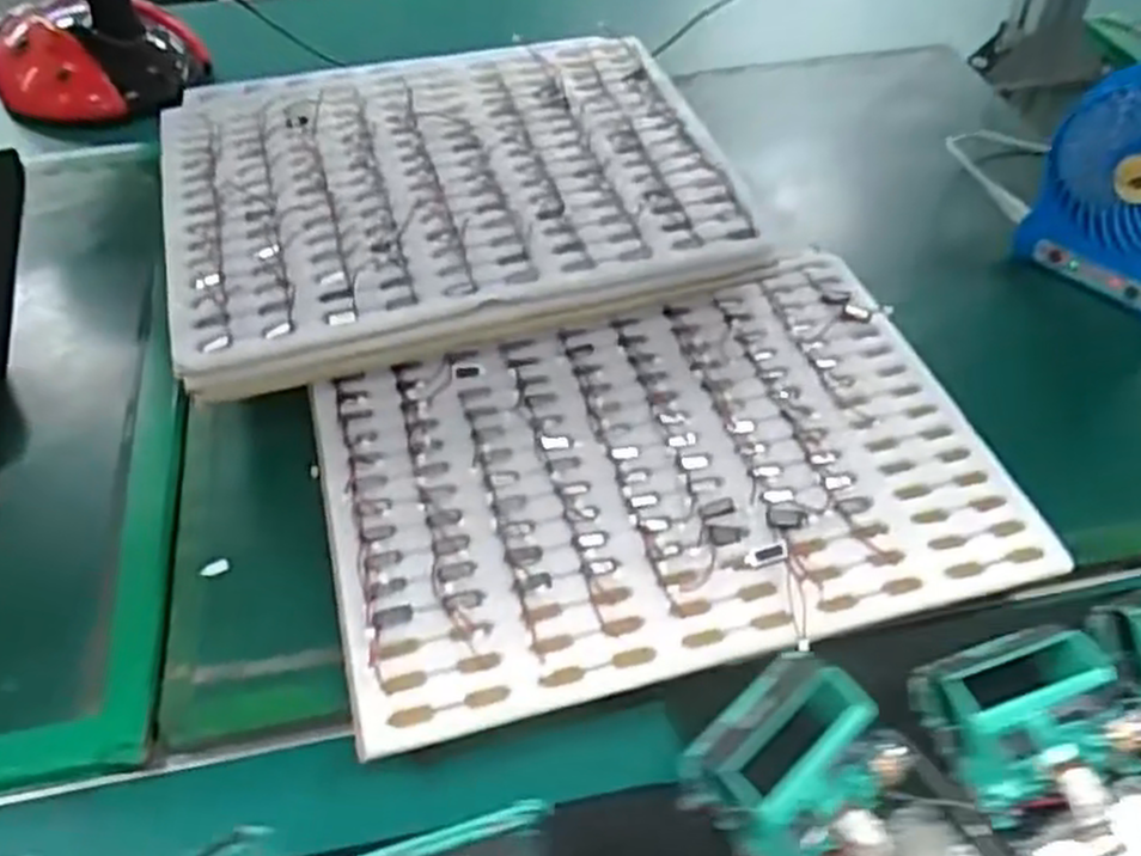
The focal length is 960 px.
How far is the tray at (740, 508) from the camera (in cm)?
46.8
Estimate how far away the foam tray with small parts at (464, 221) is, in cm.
56.5
